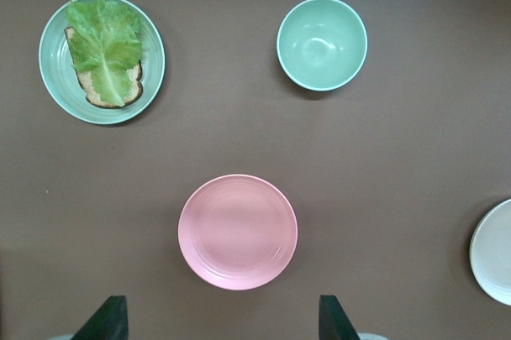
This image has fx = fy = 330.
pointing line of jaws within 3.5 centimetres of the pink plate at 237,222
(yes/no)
no

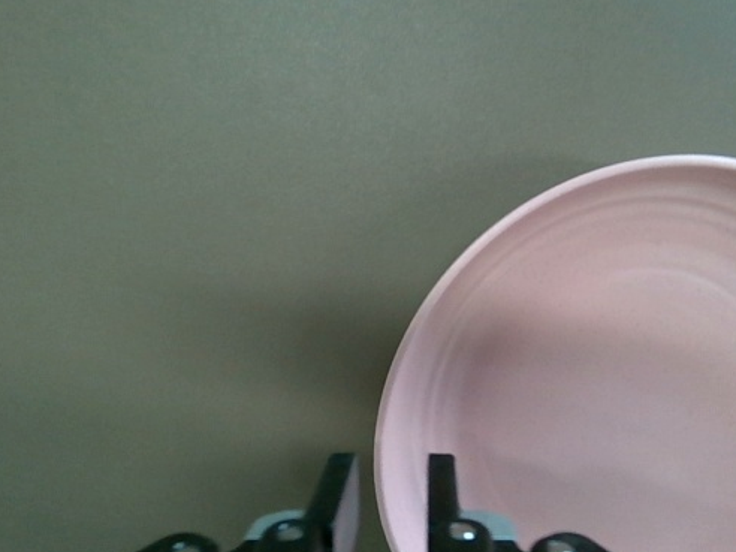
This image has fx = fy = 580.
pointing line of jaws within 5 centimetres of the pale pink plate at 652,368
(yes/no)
no

